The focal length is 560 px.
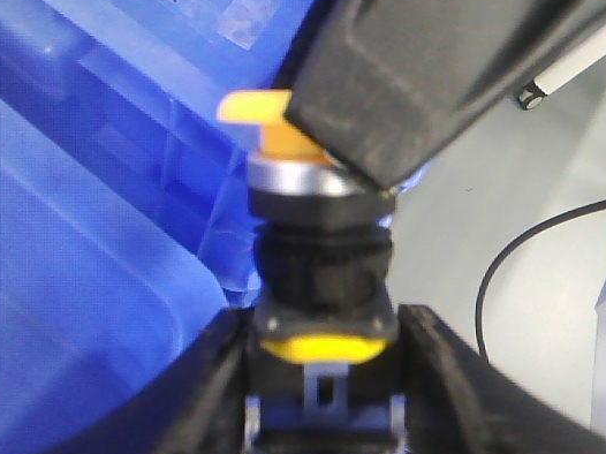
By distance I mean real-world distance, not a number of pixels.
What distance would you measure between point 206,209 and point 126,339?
6.2 centimetres

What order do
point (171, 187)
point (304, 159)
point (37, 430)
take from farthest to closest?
point (37, 430) → point (171, 187) → point (304, 159)

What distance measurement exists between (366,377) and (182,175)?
0.152m

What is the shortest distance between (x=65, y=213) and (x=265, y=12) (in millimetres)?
322

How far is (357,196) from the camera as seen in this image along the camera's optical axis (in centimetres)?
9.9

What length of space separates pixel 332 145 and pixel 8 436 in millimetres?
257

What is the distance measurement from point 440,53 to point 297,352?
55mm

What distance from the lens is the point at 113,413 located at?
0.260ft

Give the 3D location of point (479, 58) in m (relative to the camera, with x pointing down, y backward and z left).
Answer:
(-0.026, -0.085, -0.027)

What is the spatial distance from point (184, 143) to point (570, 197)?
135.7 centimetres

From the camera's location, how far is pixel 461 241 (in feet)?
4.128

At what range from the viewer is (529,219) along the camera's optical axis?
132.4 centimetres

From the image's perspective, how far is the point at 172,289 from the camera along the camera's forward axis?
15.8cm

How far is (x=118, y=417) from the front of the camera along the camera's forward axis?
7.8cm

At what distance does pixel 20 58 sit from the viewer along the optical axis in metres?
0.208

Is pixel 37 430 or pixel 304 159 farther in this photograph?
pixel 37 430

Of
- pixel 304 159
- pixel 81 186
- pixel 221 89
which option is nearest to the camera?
pixel 304 159

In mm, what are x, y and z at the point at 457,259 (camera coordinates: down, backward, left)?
(72, -1236, -341)

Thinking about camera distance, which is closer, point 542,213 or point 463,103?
point 463,103

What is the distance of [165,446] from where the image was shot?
0.069 meters

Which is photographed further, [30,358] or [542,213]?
[542,213]

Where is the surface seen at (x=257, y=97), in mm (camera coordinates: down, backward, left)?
(-22, -96, 8)

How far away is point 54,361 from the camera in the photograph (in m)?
0.291
